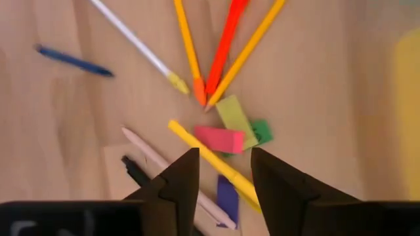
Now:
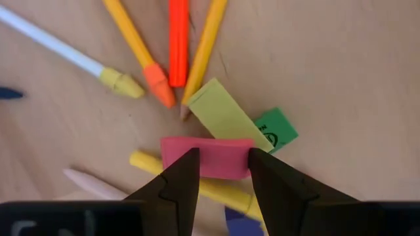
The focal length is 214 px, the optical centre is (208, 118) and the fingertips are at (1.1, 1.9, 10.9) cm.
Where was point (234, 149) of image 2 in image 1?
[235, 137]
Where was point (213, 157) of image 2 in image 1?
[221, 136]
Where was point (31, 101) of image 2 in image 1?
[117, 80]
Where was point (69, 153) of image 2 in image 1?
[129, 117]
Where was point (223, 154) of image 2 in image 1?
[227, 138]
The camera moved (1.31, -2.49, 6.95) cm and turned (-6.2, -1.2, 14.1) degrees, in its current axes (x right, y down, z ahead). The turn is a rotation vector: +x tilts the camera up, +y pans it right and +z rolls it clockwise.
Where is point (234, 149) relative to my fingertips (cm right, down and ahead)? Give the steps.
Match in image 1: (235, 137)
Lens distortion: small
Corrected for the turn = (235, 137) rotated by (6.2, 1.2, -14.1) degrees = (240, 106)
Parallax in y = 106 − 149 = -43 px
Pixels from centre = 106 − 118 = -12 px
Depth = (focal length × move down − pixels from centre × move ahead) ÷ parallax = (214 × (-2.49) − (-12) × 6.95) ÷ (-43) = (-532.86 − (-83.4)) ÷ (-43) = -449.46 ÷ (-43) = 10.5 cm
Right of the camera = (x − centre x) × depth ÷ focal length = (234 − 208) × 10.5 ÷ 214 = 1.3 cm
Down from the camera = (y − centre y) × depth ÷ focal length = (149 − 118) × 10.5 ÷ 214 = 1.5 cm
Offset = (right, down, depth) − fingertips = (1.3, 1.5, 10.5) − (1.1, 1.9, 10.9) = (0.2, -0.4, -0.4) cm
Between the fingers? yes
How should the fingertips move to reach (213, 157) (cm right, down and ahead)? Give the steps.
Match in image 1: (221, 136)
Lens distortion: small
Corrected for the turn = (221, 136) rotated by (6.2, 1.2, -14.1) degrees = (227, 109)
Parallax in y = 109 − 157 = -48 px
Pixels from centre = 109 − 118 = -9 px
Depth = (focal length × move down − pixels from centre × move ahead) ÷ parallax = (214 × (-2.49) − (-9) × 6.95) ÷ (-48) = (-532.86 − (-62.55)) ÷ (-48) = -470.31 ÷ (-48) = 9.8 cm
Right of the camera = (x − centre x) × depth ÷ focal length = (213 − 208) × 9.8 ÷ 214 = 0.2 cm
Down from the camera = (y − centre y) × depth ÷ focal length = (157 − 118) × 9.8 ÷ 214 = 1.8 cm
Offset = (right, down, depth) − fingertips = (0.2, 1.8, 9.8) − (1.1, 1.9, 10.9) = (-0.9, -0.1, -1.1) cm
Between the fingers? yes
